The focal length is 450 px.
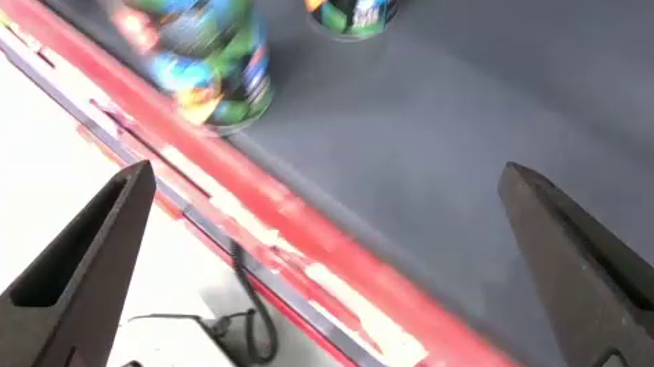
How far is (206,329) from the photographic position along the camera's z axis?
3.241 ft

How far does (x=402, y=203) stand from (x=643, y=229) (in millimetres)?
127

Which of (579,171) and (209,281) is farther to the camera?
(209,281)

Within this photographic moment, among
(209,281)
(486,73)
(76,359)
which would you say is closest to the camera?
(76,359)

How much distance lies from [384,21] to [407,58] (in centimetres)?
3.1

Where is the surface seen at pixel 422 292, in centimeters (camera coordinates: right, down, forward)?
(5.1, 5.9, 24.8)

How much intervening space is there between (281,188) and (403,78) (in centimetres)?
10.8

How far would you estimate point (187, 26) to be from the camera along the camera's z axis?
0.628ft

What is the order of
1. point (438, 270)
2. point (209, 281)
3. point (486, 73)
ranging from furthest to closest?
point (209, 281) > point (486, 73) > point (438, 270)

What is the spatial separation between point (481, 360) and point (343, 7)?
8.71 inches

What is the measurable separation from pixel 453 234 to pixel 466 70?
0.369 ft

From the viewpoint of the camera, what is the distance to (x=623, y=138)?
278mm

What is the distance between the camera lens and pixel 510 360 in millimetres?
233

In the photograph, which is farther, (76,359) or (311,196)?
(311,196)

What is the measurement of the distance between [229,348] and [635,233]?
976mm

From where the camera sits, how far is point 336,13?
0.970ft

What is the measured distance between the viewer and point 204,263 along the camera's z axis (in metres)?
1.159

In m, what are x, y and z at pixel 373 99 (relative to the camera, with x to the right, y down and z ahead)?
(0.030, -0.054, 0.296)

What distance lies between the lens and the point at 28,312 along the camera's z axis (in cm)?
7.0

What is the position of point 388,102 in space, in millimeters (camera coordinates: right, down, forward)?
(39, -52, 294)

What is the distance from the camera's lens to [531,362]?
9.08 inches

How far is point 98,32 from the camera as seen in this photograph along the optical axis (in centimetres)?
33.4

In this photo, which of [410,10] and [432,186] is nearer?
[432,186]
